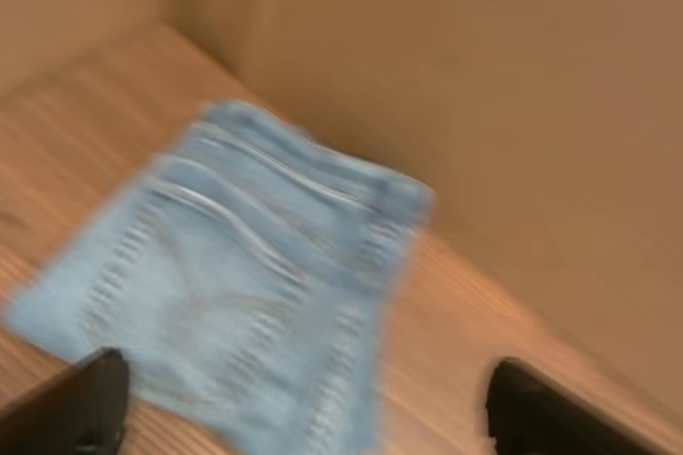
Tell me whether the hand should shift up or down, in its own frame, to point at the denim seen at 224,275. Down
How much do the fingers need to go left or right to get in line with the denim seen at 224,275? Left: 6.3 centimetres
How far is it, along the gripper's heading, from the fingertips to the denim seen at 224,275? ~21.4 centimetres
